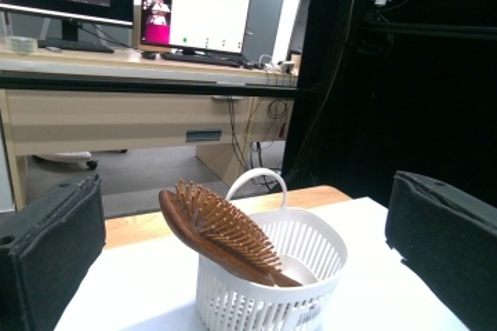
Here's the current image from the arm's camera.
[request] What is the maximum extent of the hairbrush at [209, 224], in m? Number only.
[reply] 0.124
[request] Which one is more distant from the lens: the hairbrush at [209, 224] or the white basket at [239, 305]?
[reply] white basket
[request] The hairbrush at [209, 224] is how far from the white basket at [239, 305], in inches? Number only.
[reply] 3.7
